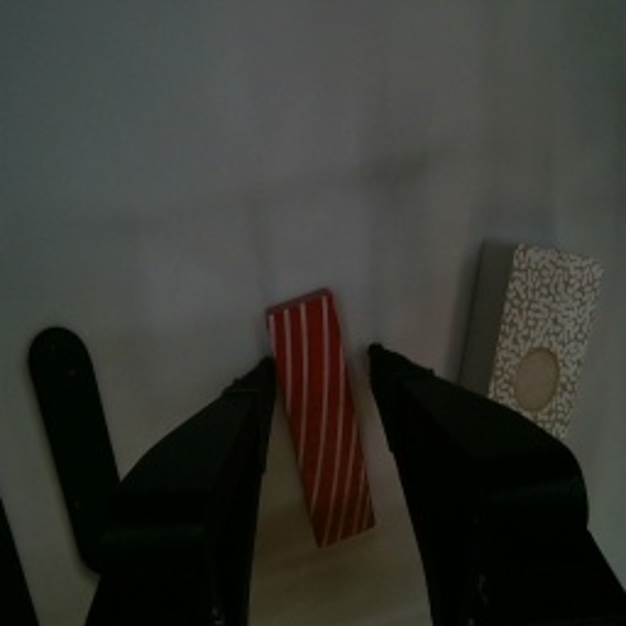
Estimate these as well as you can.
how about the surface at (458, 199), is it farther than 0.06 m from the camera
Return a boolean.
=> true
the depth at the surface at (89, 103)?
=> About 0.122 m.
i need the depth for the salmon at (319, 412)
=> It's roughly 0.139 m from the lens.
Give the depth of the surface at (96, 89) relative to the camera.
=> The camera is 0.121 m from the surface at (96, 89).
does the surface at (165, 372) sit further than 0.24 m away from the lens
Return a boolean.
=> false
Give me the depth of the surface at (116, 55).
=> Roughly 0.120 m.
Camera distance of the surface at (548, 262)?
=> Maybe 0.129 m.
Checking: how far is the surface at (292, 221) from my camera right now?
=> I'd say 0.135 m.
